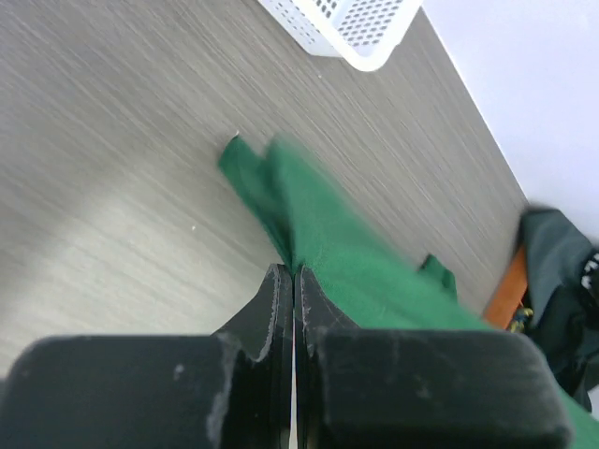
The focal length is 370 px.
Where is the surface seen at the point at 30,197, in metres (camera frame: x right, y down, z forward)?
(-0.247, -0.026, 0.332)

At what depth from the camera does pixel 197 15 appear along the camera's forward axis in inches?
15.47

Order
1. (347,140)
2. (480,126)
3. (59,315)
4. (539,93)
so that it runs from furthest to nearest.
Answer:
(480,126), (539,93), (347,140), (59,315)

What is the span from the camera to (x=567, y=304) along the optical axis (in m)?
0.75

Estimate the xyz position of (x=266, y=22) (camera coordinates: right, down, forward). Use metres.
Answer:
(-0.041, -0.243, 0.436)

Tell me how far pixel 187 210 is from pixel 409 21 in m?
0.33

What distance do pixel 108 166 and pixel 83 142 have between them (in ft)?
0.10

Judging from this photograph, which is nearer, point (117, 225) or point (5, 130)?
point (5, 130)

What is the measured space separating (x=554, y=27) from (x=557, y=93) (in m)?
0.11

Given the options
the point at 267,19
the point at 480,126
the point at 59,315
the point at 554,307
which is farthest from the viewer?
the point at 554,307

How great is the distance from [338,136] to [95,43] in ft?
0.99

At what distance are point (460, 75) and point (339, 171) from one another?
0.31 metres

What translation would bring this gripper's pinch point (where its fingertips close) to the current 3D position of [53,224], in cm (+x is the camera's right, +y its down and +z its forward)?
(-23.0, -2.0, 19.6)

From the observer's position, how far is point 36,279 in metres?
0.34

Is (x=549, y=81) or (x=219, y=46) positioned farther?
(x=549, y=81)

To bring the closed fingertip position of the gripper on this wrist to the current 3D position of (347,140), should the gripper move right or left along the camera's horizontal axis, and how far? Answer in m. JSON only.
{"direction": "right", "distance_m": 0.071}

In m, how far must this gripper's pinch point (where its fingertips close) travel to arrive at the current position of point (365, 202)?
0.42

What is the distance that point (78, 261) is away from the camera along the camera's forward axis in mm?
360

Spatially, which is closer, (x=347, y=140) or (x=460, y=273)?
(x=347, y=140)

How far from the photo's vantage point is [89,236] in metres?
0.36

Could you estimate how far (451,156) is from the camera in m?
0.65

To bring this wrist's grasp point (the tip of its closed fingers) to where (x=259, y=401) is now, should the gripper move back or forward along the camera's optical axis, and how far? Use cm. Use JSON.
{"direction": "back", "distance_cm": 9.4}

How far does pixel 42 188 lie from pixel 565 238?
0.91m

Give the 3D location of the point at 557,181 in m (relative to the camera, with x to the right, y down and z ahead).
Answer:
(0.503, -0.089, 0.711)

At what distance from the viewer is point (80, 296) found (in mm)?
364

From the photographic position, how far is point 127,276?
386 mm

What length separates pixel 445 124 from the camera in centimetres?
63.3
